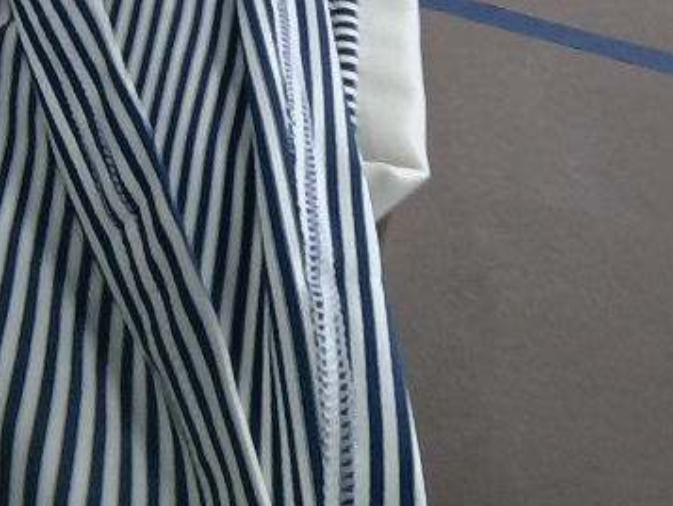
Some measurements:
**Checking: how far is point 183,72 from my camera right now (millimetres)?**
250mm

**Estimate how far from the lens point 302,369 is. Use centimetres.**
19.4cm

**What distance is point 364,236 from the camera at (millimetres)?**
217mm

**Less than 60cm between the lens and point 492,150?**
yes

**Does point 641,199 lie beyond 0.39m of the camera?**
no

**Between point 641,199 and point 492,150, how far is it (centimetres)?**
5.0cm

